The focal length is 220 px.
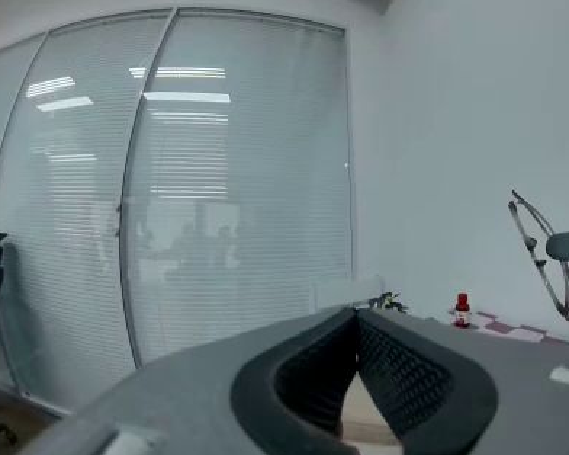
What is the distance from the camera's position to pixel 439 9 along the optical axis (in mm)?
577

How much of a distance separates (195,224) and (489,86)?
129.1 centimetres

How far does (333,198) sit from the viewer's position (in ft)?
3.398

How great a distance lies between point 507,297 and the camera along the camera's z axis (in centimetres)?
44.4

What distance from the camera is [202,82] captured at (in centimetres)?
100.6

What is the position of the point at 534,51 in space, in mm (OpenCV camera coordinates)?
(686, -524, 238)

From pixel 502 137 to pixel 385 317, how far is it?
78.2cm

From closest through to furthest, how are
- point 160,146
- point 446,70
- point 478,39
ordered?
point 478,39 < point 446,70 < point 160,146

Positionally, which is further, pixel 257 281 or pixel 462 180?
pixel 257 281

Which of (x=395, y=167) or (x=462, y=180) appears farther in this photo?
(x=395, y=167)

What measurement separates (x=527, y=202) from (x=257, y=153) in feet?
3.524

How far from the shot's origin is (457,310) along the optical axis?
0.500 metres

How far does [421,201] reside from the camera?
34.11 inches

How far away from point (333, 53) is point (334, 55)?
0.024 m

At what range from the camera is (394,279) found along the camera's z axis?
1.024 meters

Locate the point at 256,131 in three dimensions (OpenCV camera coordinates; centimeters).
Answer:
(-15.1, -45.0, 101.9)

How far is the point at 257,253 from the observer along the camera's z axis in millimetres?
1004

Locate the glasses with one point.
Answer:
(539, 255)

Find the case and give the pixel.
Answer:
[363, 416]
